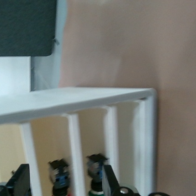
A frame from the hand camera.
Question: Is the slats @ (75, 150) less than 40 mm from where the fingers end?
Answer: Nope

